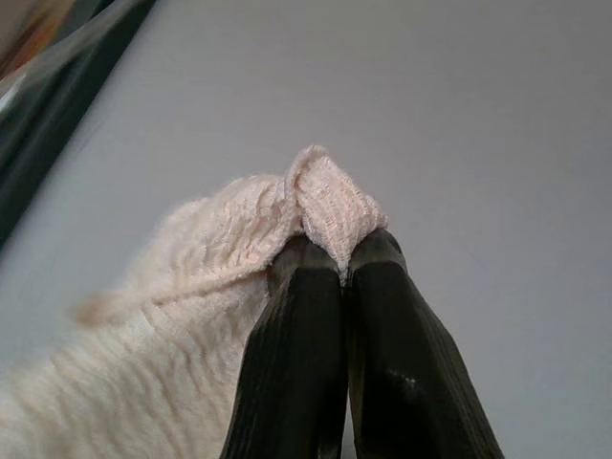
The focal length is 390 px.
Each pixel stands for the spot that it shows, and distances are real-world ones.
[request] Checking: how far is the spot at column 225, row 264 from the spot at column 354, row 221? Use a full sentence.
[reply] From the spot at column 225, row 264 to the spot at column 354, row 221 it is 3.7 centimeters.
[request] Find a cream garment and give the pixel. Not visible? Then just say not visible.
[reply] column 240, row 249
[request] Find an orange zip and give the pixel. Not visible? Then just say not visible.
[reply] not visible
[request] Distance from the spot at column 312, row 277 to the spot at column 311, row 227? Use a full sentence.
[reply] The estimated distance from the spot at column 312, row 277 to the spot at column 311, row 227 is 1.8 centimeters.
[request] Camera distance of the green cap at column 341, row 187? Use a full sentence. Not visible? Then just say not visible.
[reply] not visible
